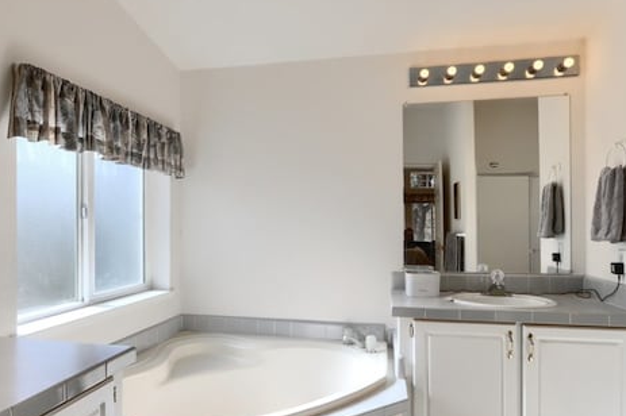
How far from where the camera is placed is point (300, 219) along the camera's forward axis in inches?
115

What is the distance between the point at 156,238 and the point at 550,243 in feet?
8.42

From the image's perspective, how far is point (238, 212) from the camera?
9.81ft

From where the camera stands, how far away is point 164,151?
8.90 feet

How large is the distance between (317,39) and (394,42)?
48cm

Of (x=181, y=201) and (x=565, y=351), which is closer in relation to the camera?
(x=565, y=351)

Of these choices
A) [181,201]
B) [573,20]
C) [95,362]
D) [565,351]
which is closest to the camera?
[95,362]

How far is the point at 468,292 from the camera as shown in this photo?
2.69m

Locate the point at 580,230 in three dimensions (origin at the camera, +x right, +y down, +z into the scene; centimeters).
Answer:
(162, 14, 266)

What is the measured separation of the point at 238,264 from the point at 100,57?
1.51 metres

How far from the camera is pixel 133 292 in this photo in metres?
2.74

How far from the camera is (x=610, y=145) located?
7.82ft

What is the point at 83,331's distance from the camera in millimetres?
2063

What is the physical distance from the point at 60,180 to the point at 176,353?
1211mm

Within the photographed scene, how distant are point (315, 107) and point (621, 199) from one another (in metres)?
1.79

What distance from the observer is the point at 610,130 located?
238 centimetres

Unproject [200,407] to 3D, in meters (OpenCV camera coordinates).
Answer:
(-0.66, 1.17, 2.44)

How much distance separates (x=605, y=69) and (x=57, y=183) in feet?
9.90

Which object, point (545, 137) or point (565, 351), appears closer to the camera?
point (565, 351)

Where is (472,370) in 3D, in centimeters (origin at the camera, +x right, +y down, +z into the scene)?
(79, 81, 213)

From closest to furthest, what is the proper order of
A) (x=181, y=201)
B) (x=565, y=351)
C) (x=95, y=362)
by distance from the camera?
(x=95, y=362)
(x=565, y=351)
(x=181, y=201)

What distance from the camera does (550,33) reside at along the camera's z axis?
2.63 metres

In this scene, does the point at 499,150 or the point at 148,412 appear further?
the point at 499,150
